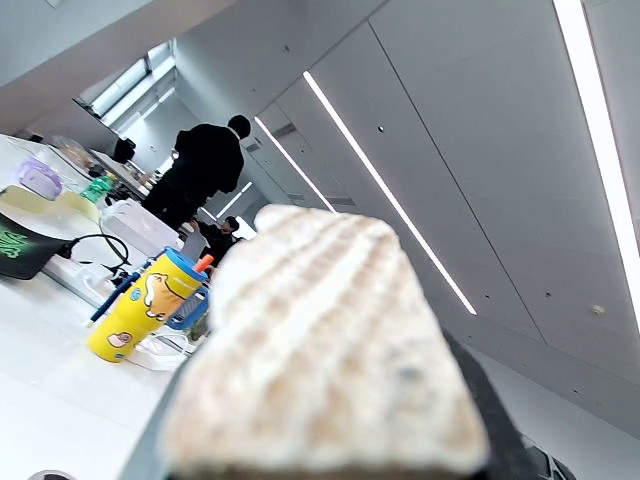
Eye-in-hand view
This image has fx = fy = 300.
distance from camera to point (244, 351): 0.07 metres
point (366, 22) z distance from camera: 2.17 metres
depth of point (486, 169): 2.42 metres
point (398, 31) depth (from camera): 2.06 metres
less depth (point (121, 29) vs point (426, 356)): Point (426, 356)
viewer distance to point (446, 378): 0.06 metres
